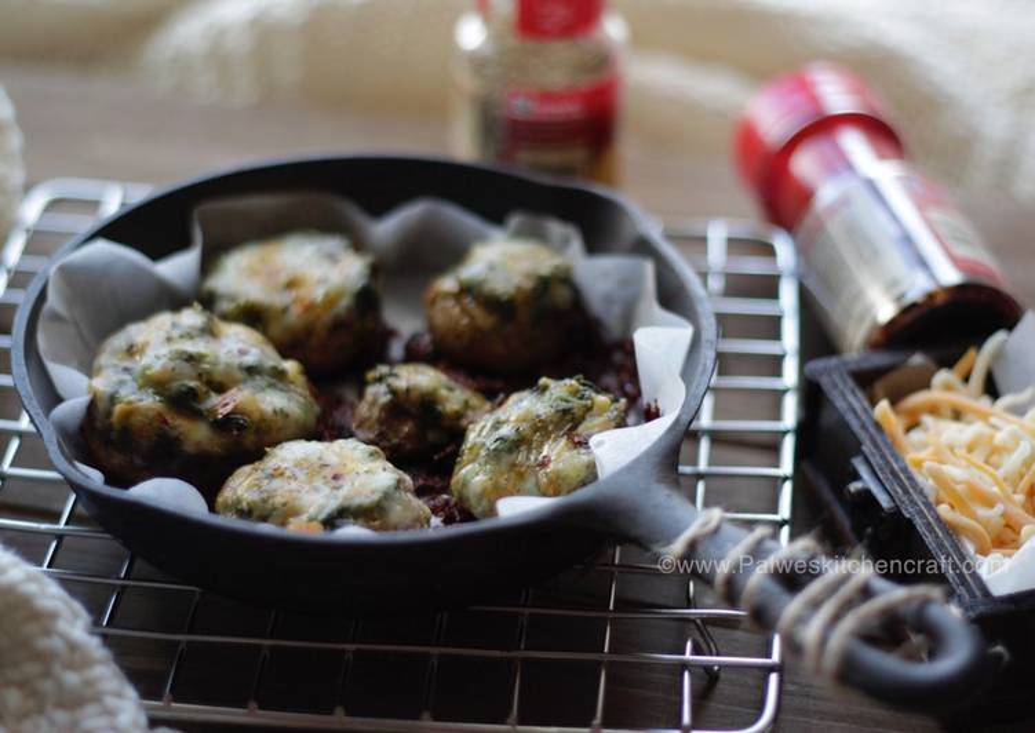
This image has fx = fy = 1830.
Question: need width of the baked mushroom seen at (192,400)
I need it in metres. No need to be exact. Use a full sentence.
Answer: For the baked mushroom seen at (192,400), the width is 0.05 metres.

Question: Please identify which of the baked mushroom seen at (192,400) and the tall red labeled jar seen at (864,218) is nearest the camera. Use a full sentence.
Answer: In this photo, of the baked mushroom seen at (192,400) and the tall red labeled jar seen at (864,218), the one closer to the camera is the baked mushroom.

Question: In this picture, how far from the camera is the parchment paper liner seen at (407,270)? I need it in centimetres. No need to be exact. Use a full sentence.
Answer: From the lens, the parchment paper liner seen at (407,270) is about 54 centimetres away.

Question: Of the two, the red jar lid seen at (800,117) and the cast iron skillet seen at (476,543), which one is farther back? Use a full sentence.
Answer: Of the red jar lid seen at (800,117) and the cast iron skillet seen at (476,543), the one with the larger depth is the red jar lid.

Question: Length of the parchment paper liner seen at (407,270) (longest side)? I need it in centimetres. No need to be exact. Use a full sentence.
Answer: The object referred to as the parchment paper liner seen at (407,270) is roughly 18 centimetres long.

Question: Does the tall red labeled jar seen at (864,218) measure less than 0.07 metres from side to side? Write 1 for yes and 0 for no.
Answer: 1

